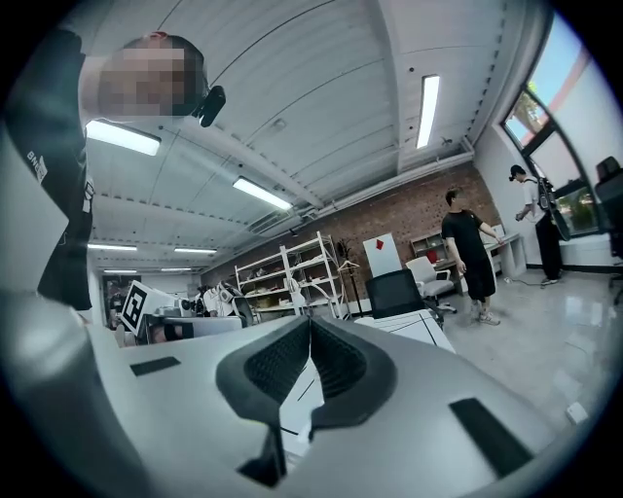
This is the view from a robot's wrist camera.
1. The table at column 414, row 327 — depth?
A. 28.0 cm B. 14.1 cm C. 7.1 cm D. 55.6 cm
D. 55.6 cm
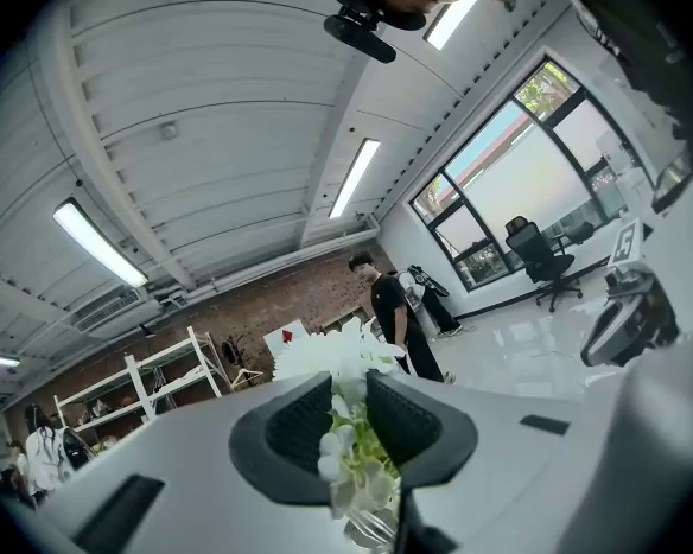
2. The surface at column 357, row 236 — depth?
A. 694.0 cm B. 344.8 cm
B. 344.8 cm
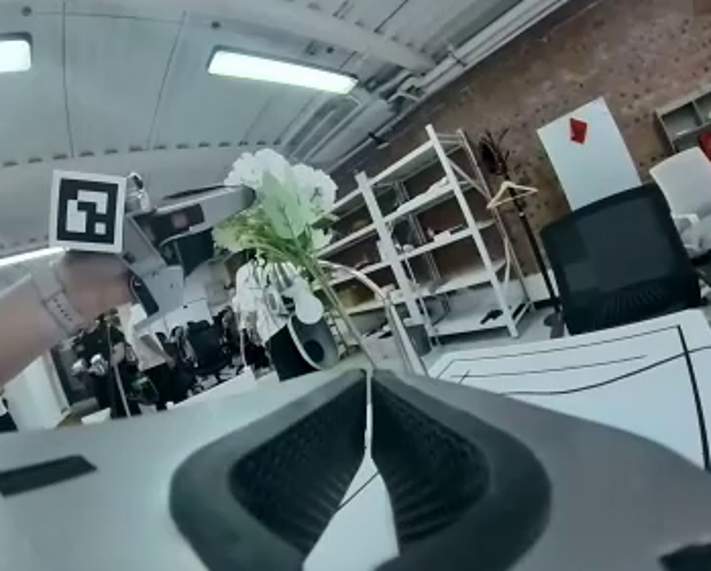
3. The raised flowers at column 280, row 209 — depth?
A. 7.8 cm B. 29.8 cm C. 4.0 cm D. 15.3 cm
B. 29.8 cm
